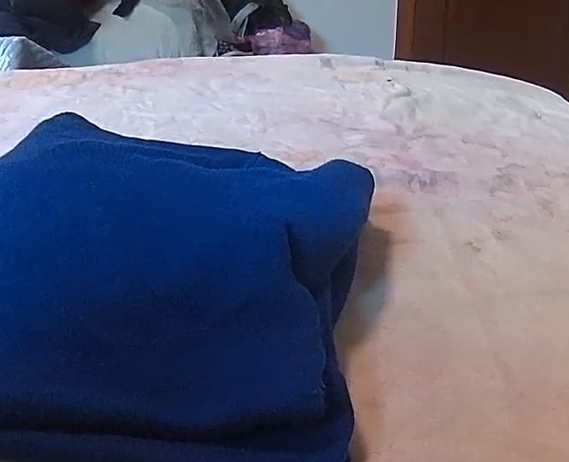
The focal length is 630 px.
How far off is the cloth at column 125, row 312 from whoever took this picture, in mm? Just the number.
243
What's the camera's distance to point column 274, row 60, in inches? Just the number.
30.5
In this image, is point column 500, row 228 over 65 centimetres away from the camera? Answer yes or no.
No.
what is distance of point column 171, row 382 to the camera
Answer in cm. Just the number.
22.0
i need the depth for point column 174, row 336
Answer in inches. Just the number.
9.3
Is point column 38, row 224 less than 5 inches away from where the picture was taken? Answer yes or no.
No.
